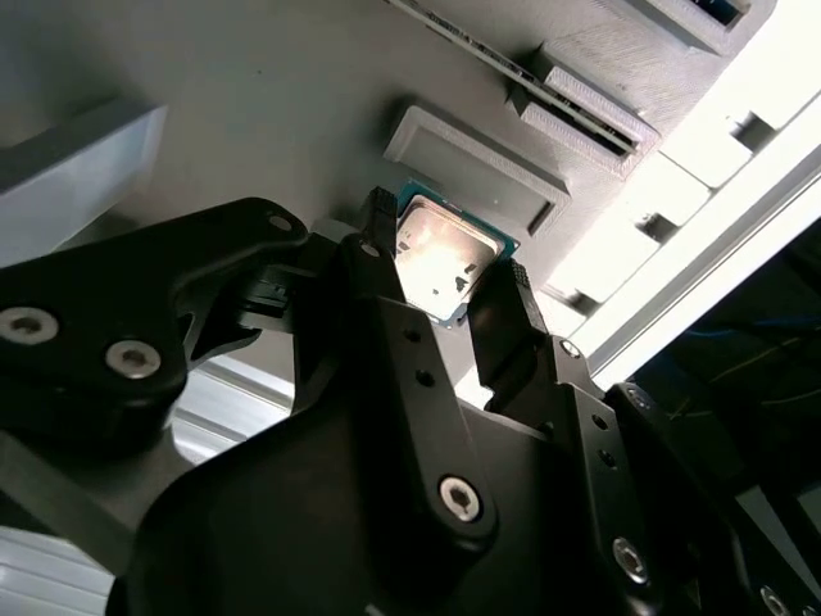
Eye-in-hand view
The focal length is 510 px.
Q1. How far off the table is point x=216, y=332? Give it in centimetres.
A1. About 8.5cm.

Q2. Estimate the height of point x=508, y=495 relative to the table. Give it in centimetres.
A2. About 11.8cm.

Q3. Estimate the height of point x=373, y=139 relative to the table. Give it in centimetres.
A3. About 0.0cm.

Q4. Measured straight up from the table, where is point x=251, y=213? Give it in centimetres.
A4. About 6.7cm.

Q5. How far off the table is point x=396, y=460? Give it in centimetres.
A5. About 12.1cm.

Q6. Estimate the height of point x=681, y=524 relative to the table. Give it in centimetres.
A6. About 11.2cm.

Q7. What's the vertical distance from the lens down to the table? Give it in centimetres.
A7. About 16.2cm.

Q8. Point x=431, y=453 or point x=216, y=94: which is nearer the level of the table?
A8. Point x=216, y=94.

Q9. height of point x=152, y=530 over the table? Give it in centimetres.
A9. About 13.4cm.

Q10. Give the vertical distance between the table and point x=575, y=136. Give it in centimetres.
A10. About 2.5cm.

